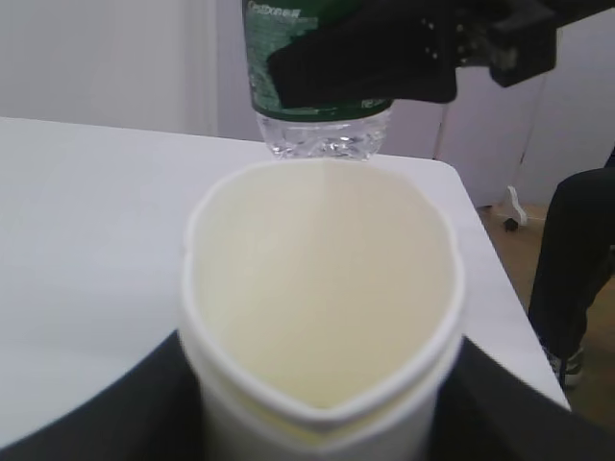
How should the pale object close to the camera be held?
Gently by its sides, without squeezing hard.

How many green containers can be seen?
There is one green container.

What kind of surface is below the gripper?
A plain white tabletop.

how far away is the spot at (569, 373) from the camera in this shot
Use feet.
3.9 ft

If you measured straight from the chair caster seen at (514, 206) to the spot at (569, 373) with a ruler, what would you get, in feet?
3.0 ft

